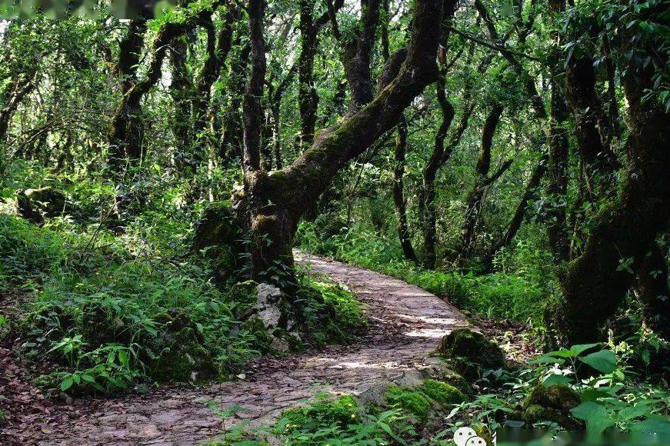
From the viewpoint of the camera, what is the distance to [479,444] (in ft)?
10.3

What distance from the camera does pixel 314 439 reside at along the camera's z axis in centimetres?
387

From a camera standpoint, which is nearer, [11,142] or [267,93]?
[11,142]

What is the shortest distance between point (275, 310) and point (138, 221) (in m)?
2.67

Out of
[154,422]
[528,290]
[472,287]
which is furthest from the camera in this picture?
[472,287]

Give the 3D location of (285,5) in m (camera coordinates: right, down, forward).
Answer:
(-1.10, -4.80, 12.76)

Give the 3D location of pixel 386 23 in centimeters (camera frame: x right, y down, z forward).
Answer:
(112, -431, 1245)

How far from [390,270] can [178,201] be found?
6673 mm

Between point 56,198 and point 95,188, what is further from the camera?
point 56,198

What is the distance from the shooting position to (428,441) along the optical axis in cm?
439

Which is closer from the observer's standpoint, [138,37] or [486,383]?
[486,383]

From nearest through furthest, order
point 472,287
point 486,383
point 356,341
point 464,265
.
point 486,383 → point 356,341 → point 472,287 → point 464,265

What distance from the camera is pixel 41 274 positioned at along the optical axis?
6.98 meters

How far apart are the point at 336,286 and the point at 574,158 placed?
440 cm

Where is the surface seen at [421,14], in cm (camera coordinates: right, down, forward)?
(131, -317, 873)

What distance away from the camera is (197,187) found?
9970 millimetres

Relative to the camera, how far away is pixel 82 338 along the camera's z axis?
5.50 metres

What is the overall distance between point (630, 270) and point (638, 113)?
162 cm

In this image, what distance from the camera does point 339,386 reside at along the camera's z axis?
5303mm

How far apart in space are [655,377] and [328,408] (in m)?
3.87

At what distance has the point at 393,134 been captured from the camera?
17.0 m

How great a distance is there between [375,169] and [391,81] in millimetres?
6557

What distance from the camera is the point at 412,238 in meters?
17.1
